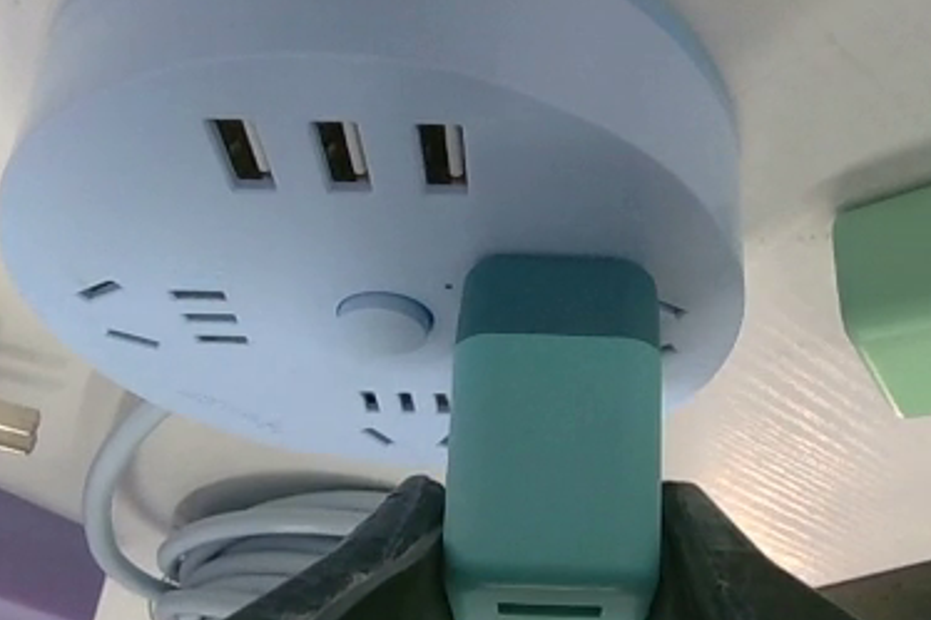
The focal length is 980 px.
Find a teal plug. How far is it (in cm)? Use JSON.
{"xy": [556, 446], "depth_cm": 11.7}
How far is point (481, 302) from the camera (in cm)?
12.6
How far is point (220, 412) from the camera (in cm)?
16.9
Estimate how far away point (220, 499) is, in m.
0.280
